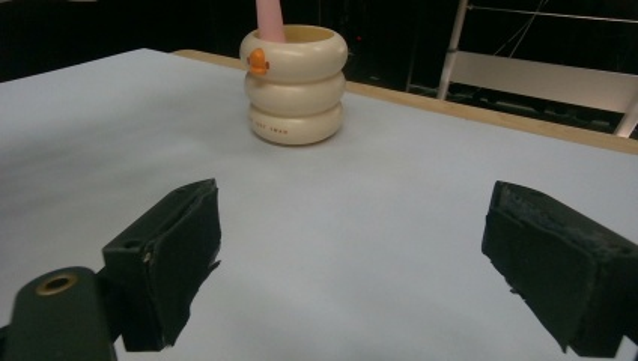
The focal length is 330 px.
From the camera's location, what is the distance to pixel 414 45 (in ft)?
5.21

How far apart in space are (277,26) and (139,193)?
0.19 metres

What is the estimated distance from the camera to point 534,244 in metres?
0.07

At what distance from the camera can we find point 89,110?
0.40m

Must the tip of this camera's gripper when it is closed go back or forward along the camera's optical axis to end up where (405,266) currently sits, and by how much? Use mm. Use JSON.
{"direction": "forward", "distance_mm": 98}

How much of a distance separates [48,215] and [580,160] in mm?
465

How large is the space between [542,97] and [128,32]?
1688mm

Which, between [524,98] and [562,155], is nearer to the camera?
[562,155]

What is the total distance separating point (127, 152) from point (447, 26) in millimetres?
1669

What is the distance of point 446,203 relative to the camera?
0.857 feet

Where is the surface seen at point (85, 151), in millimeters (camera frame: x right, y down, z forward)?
(-230, -29, 320)

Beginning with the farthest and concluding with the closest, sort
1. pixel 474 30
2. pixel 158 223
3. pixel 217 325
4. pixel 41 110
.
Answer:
pixel 474 30 → pixel 41 110 → pixel 217 325 → pixel 158 223

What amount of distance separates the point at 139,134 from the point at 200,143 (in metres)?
0.07

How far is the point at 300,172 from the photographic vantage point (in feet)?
0.96

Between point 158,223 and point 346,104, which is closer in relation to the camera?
point 158,223

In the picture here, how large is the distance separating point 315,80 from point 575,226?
254mm

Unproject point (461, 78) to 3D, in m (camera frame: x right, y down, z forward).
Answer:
(0.707, -0.502, 1.616)

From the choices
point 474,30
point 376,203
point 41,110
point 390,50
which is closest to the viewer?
point 376,203

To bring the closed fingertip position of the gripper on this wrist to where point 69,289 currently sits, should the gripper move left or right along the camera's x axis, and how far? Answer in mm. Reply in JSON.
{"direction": "left", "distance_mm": 52}

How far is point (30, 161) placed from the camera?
11.95 inches

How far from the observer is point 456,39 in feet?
4.92

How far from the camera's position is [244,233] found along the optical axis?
0.23m

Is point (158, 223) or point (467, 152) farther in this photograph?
point (467, 152)

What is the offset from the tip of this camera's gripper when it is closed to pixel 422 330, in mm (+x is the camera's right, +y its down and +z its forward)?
(47, 74, 63)

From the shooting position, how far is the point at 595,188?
27.8 centimetres

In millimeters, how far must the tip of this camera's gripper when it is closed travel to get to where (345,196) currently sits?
155

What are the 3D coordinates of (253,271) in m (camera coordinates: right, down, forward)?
(-0.041, 0.057, 0.206)
